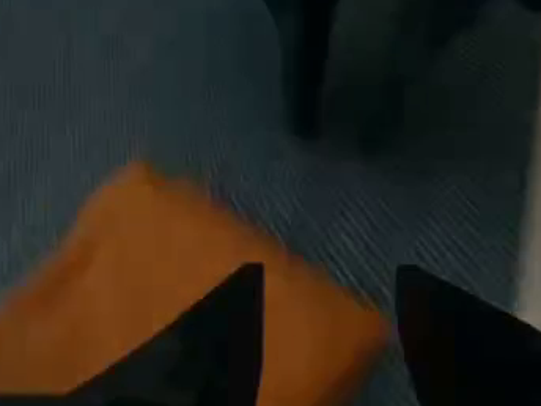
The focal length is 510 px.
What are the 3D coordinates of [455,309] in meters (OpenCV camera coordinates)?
(0.030, 0.017, 0.081)

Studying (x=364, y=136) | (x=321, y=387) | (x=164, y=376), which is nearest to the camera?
(x=164, y=376)

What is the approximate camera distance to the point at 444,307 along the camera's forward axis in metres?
0.08

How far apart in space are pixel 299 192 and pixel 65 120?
0.14 meters

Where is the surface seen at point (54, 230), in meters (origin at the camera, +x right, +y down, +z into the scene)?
(-0.098, 0.012, 0.232)

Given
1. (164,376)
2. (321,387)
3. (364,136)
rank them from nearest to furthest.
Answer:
(164,376) → (321,387) → (364,136)

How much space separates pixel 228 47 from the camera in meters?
0.28

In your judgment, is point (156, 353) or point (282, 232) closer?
point (156, 353)

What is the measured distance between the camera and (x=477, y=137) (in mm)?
231

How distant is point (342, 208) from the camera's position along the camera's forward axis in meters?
0.22

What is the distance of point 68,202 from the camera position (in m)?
0.24

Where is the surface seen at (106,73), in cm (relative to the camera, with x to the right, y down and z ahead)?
(-9.2, -7.3, 28.6)

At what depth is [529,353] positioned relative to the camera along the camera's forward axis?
0.217 feet

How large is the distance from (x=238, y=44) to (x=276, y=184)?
0.10m

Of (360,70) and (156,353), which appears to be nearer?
(156,353)

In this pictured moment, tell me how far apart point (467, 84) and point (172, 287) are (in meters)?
0.17

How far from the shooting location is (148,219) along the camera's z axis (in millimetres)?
219

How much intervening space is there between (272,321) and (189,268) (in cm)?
4.2

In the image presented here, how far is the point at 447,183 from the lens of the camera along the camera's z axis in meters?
0.22

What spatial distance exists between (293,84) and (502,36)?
0.12 m

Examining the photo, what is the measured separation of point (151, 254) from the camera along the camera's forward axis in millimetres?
211

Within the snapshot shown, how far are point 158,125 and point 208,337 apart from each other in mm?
203

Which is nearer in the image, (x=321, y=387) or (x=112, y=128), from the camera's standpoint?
(x=321, y=387)
